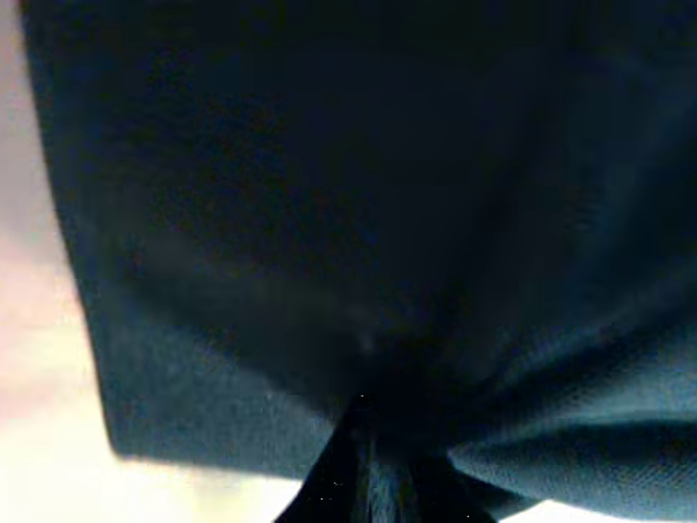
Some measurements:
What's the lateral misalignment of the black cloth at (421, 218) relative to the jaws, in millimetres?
right: 7 mm
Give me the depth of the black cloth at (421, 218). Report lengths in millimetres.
73 mm
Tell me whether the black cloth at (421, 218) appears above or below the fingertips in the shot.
above
